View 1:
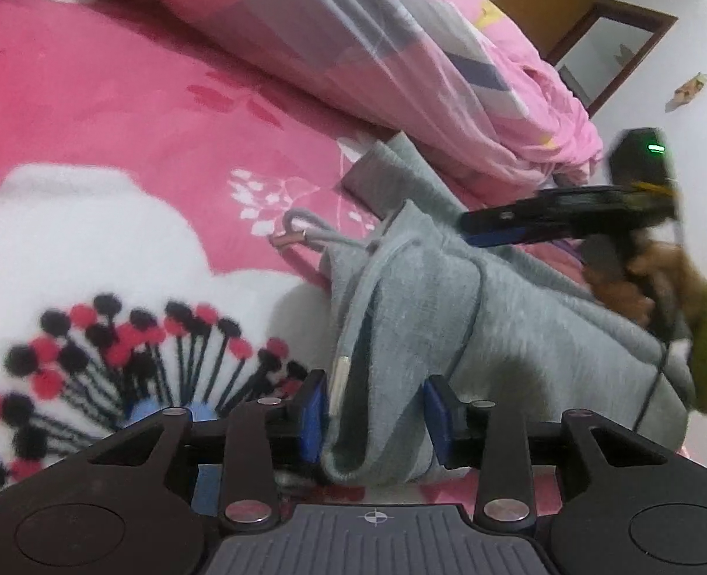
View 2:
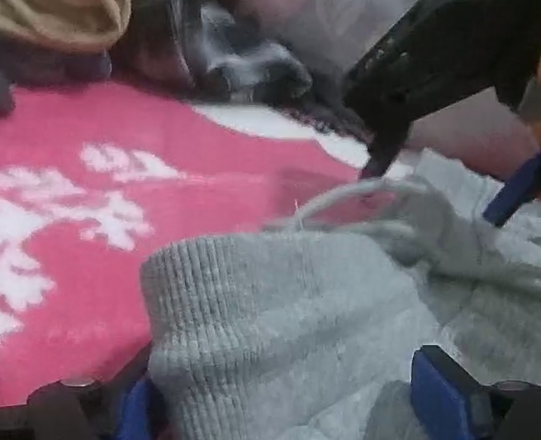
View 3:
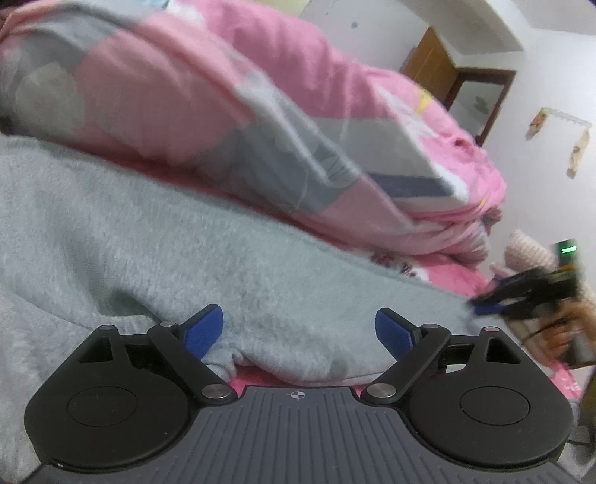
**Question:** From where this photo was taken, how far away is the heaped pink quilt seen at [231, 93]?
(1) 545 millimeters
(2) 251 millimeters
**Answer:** 2

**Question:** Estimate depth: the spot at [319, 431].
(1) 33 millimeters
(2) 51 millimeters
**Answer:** 2

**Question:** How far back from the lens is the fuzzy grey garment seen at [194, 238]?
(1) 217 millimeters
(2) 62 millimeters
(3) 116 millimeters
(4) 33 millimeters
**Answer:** 1

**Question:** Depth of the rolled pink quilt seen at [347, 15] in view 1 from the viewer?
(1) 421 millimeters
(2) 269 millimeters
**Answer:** 1

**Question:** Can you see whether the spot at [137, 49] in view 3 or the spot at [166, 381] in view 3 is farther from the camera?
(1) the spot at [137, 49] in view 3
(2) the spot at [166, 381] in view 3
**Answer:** 1

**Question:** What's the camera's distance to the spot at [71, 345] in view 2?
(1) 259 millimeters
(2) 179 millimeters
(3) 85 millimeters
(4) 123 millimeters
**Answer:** 2

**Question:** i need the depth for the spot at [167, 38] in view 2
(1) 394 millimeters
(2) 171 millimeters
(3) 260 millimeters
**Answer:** 1

